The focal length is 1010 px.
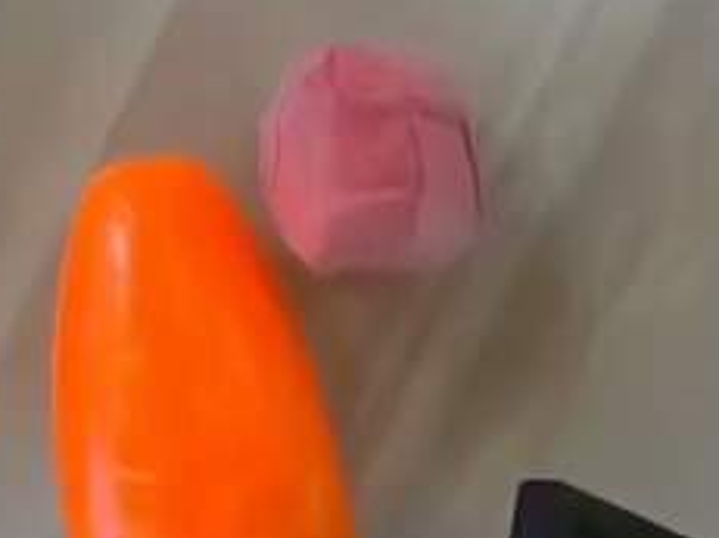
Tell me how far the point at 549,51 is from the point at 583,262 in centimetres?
3.1

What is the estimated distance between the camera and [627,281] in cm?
16.0

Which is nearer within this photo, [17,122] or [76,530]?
[76,530]

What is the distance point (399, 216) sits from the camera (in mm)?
128

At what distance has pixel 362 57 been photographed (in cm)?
13.2

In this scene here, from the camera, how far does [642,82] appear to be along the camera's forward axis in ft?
0.515

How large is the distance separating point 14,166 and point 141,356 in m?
0.045

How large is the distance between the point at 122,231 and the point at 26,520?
5.6 centimetres

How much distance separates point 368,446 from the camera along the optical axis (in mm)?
159

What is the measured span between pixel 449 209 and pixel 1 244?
0.067 m

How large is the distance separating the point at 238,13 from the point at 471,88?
0.036 metres

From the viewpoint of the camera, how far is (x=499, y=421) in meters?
0.160

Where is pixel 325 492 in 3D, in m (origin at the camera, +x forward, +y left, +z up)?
(0.126, 0.005, -0.028)

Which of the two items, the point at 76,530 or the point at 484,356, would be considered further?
the point at 484,356

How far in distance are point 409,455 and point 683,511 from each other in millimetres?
43

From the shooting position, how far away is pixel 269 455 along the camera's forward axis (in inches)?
4.82

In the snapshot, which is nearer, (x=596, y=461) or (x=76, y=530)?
(x=76, y=530)

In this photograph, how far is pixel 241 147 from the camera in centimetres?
15.2

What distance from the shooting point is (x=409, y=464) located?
16.0 centimetres

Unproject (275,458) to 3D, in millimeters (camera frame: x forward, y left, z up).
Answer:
(123, 11, -23)

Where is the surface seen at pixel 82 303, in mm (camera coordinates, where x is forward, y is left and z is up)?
(125, 36, -4)
